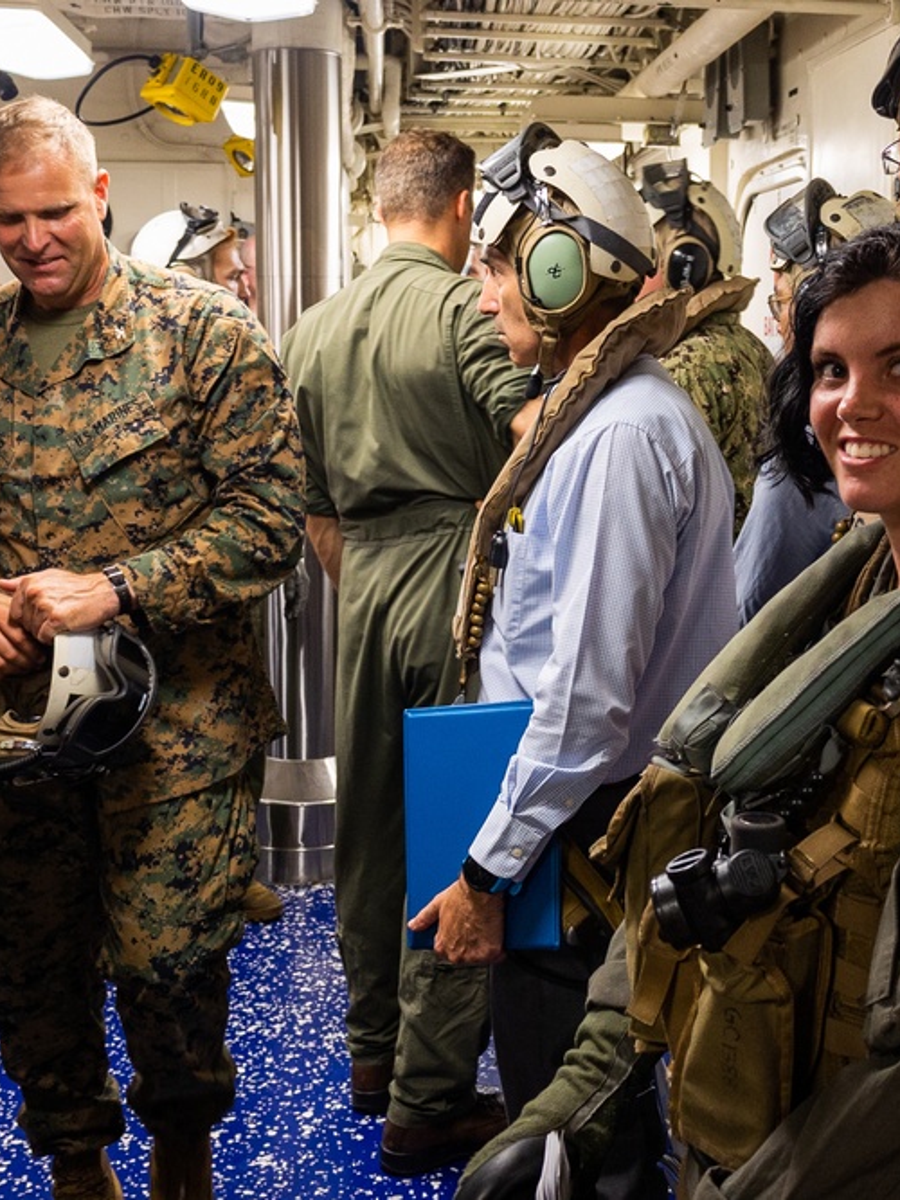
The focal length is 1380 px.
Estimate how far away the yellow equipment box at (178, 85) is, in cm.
544.1
